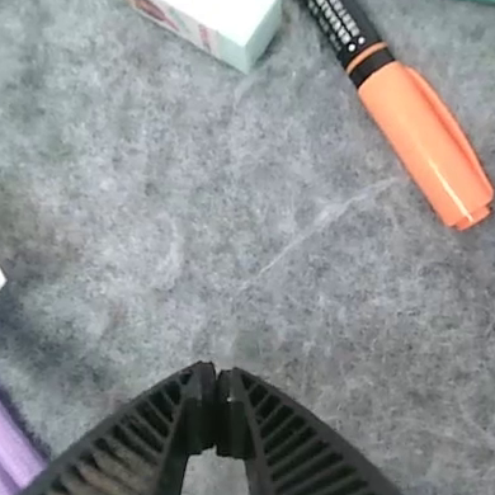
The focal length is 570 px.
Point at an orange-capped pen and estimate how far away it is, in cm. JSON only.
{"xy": [411, 116], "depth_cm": 13.8}
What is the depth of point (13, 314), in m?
0.143
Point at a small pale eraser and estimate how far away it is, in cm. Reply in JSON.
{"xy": [231, 20], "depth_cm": 13.8}
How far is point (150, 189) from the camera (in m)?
0.147
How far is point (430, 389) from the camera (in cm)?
14.0
